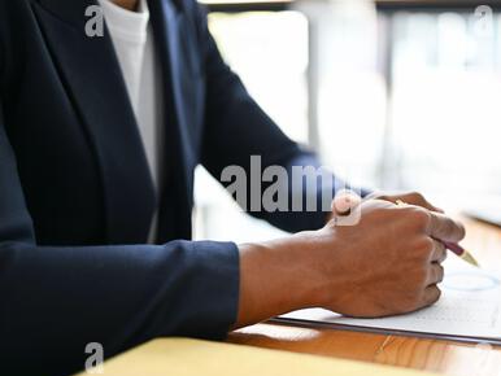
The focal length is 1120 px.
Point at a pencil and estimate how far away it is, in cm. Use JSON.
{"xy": [454, 248], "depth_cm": 119.3}
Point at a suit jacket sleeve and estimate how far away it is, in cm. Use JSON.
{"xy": [255, 138], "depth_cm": 150.9}
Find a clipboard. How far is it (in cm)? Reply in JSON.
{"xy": [406, 324], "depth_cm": 104.9}
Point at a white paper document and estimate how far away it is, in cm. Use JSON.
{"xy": [453, 311], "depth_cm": 108.4}
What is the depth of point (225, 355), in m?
0.91
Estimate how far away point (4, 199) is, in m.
1.03
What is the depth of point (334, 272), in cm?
104.0
